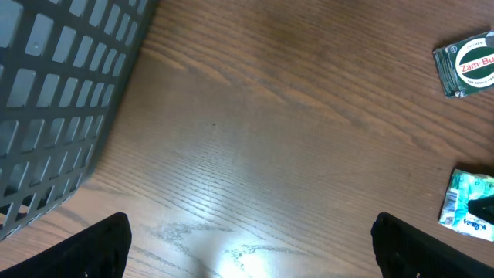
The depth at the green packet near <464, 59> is 28.5 cm.
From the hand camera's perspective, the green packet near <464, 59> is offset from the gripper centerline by 3.0 cm up.
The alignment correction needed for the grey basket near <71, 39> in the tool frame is 13.0 cm left and 5.8 cm up.
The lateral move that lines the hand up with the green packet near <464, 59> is 24.7 cm right.
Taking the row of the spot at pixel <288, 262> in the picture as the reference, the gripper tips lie above it.
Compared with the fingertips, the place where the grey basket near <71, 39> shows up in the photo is higher.
